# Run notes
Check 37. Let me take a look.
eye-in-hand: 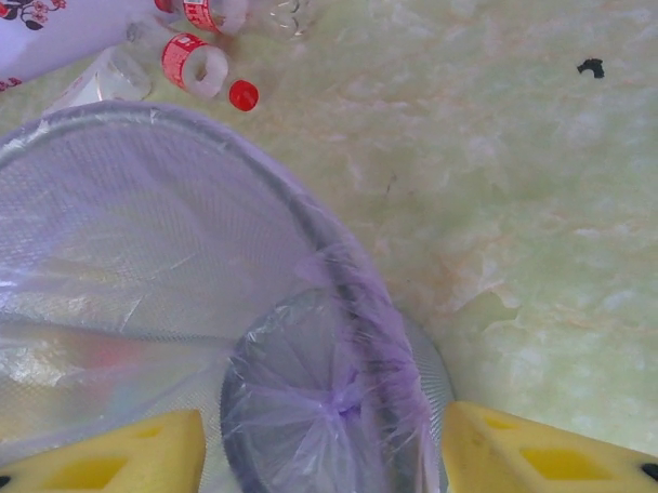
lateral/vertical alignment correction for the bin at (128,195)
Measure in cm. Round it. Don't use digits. Left nine centimetres, then up one centimetre
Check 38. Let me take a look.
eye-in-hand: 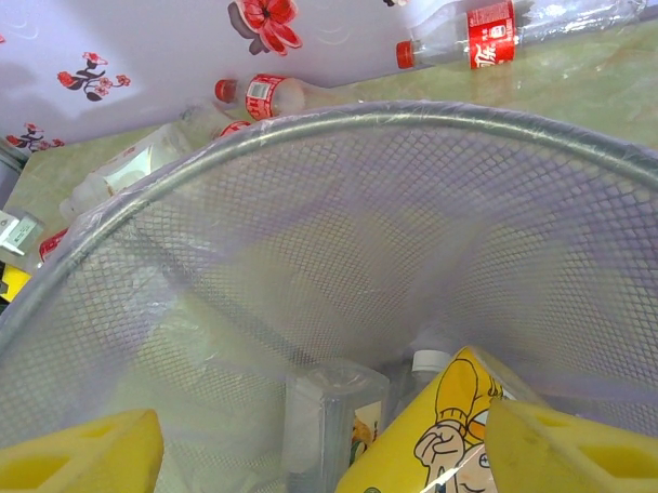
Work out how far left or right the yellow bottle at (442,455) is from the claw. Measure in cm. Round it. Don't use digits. Right six centimetres
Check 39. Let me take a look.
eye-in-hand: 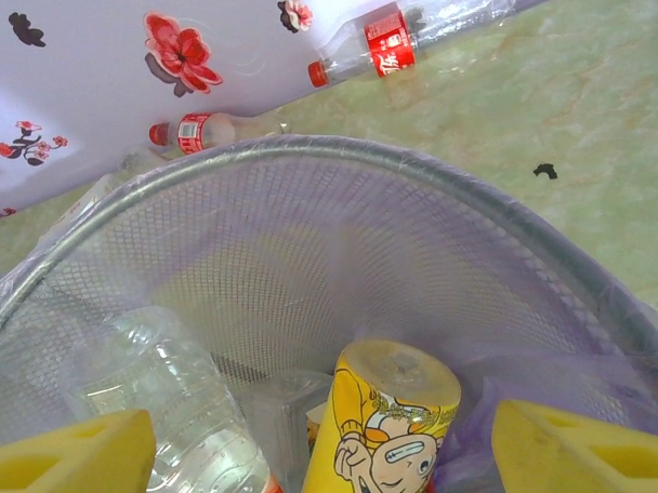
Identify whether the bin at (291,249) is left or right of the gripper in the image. Left
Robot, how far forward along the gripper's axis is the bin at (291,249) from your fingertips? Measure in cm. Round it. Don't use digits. Thirteen centimetres
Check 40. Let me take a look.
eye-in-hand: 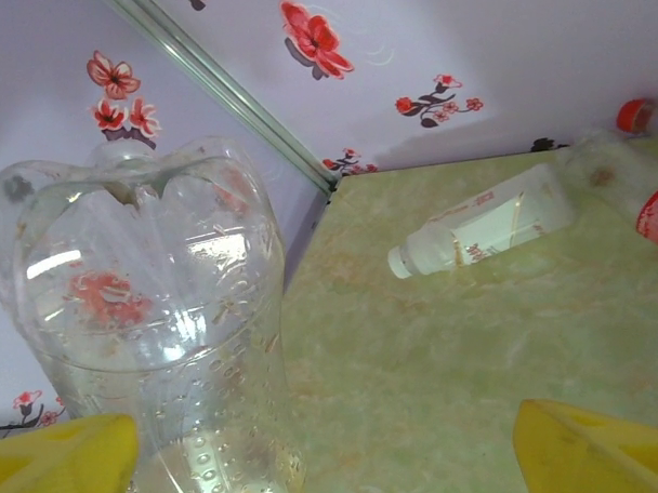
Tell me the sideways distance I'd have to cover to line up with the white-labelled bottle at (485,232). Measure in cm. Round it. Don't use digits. Right eighteen centimetres
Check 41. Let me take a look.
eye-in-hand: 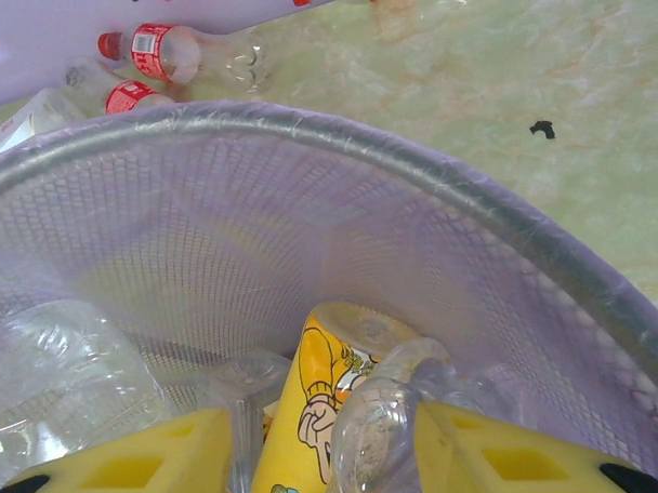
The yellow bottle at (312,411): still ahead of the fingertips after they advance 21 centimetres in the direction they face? No
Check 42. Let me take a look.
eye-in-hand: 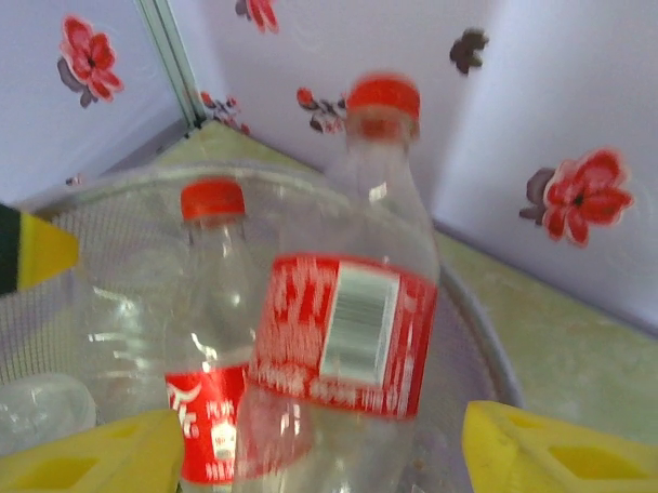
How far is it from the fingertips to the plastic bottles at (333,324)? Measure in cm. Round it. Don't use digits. Four centimetres
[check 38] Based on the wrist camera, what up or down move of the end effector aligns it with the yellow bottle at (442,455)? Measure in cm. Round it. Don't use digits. Down ten centimetres
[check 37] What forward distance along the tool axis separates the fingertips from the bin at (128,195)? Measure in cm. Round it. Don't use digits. Thirteen centimetres
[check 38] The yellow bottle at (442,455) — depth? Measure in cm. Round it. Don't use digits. Twenty centimetres
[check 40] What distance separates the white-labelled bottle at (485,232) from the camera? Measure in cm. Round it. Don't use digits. Forty-four centimetres
